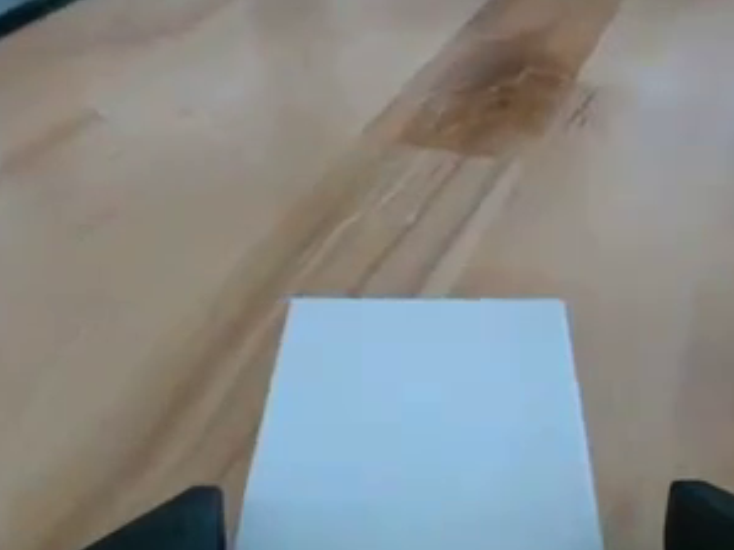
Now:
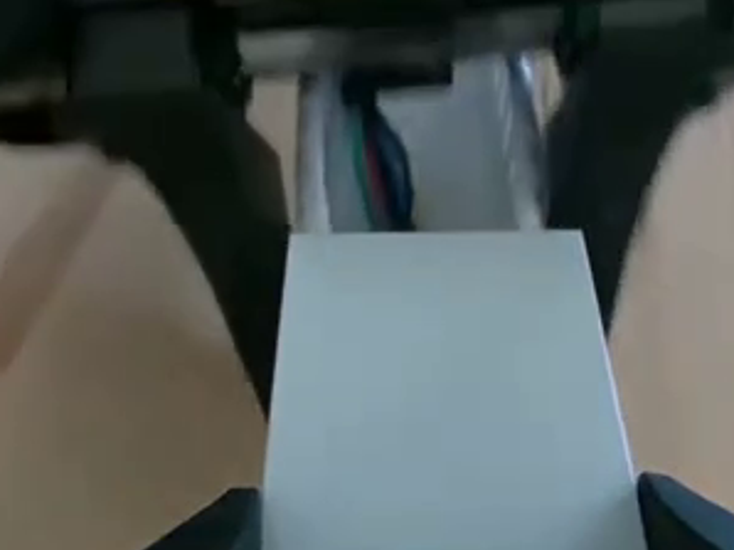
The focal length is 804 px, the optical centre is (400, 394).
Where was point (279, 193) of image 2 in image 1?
moved
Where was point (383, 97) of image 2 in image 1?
out of view
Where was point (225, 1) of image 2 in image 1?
moved
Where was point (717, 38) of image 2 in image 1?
moved
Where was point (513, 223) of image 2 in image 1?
out of view
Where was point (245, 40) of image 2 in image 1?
moved
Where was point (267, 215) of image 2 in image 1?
moved
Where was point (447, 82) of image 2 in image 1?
out of view
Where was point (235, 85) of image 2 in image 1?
moved
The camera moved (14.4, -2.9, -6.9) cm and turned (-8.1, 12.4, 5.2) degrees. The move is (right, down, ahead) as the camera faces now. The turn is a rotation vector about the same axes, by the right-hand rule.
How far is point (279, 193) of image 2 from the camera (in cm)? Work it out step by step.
In image 1: it moved, so can't triangulate
Depth by eye: about 13.5 cm
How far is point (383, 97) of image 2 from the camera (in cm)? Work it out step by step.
In image 1: out of view, so can't triangulate
Depth by eye: about 14.5 cm
